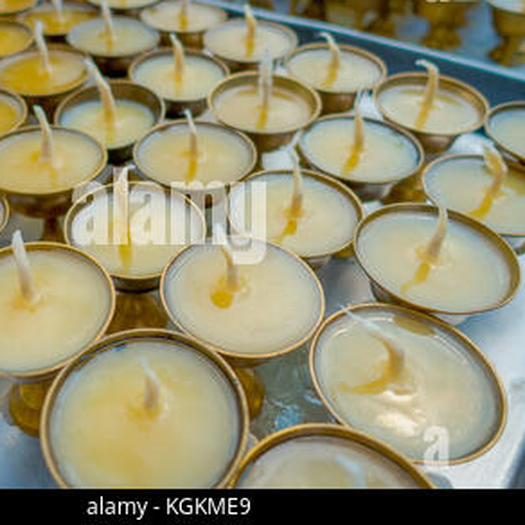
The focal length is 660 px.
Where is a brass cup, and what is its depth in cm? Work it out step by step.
Position in the image: (135, 340)
Edge pixels: (45, 398), (241, 389)
Size in the image = √((241 - 45)² + (398 - 389)²) = 196 px
Actual size ≈ 6.5 cm
Depth = focal length · actual size / size in the image = 660 · 6.5 / 196 = 21.9 cm
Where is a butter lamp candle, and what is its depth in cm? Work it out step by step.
Position in the image: (144, 416)
Edge pixels: (42, 423), (245, 409)
Size in the image = √((245 - 42)² + (423 - 409)²) = 203 px
Actual size ≈ 6.2 cm
Depth = focal length · actual size / size in the image = 660 · 6.2 / 203 = 20.2 cm
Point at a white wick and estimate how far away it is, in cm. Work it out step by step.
Position in the image: (24, 268)
Edge pixels: (15, 231), (31, 302)
Size in the image = √((31 - 15)² + (302 - 231)²) = 73 px
Actual size ≈ 2.5 cm
Depth = focal length · actual size / size in the image = 660 · 2.5 / 73 = 22.6 cm
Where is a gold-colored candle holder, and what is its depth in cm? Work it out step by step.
Position in the image: (204, 376)
Edge pixels: (42, 414), (247, 412)
Size in the image = √((247 - 42)² + (414 - 412)²) = 205 px
Actual size ≈ 6.3 cm
Depth = focal length · actual size / size in the image = 660 · 6.3 / 205 = 20.3 cm
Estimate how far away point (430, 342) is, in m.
0.228
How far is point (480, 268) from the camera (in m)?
0.253
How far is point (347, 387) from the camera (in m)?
0.214
